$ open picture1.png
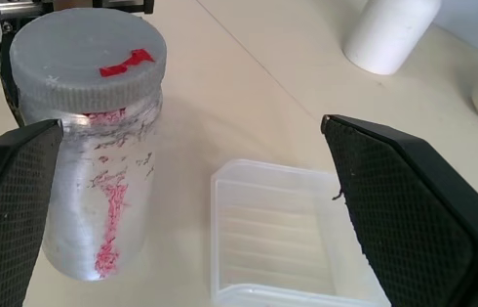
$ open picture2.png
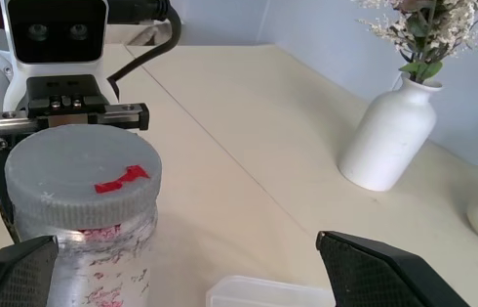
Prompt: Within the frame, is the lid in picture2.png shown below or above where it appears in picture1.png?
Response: below

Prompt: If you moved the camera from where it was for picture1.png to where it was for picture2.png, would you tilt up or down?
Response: up

